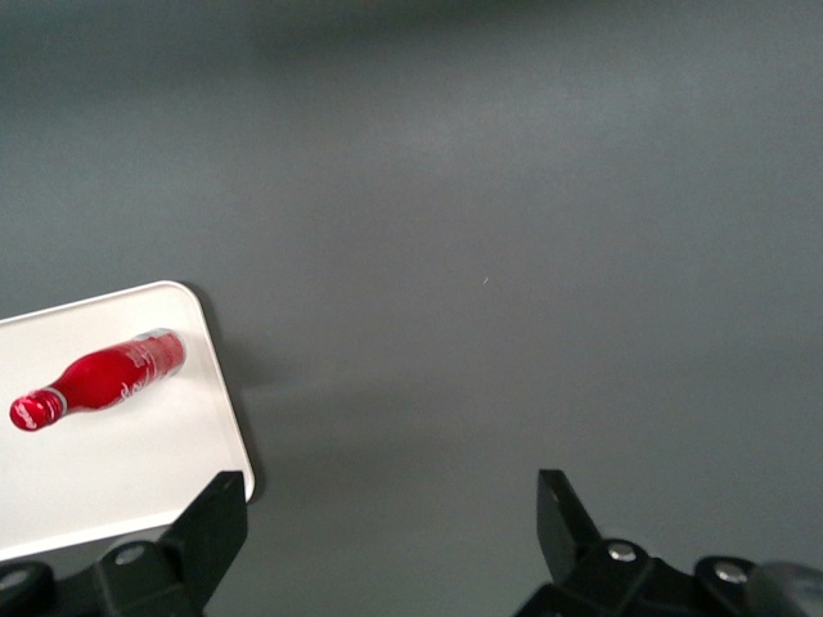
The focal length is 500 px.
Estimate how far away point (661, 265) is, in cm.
52.9
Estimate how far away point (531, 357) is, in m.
0.54
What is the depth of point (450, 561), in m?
0.58
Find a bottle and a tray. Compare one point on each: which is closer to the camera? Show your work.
Bottle: at (112, 373), depth ≈ 42.7 cm
Tray: at (118, 469), depth ≈ 56.3 cm
Depths: 42.7 < 56.3
Closer: bottle
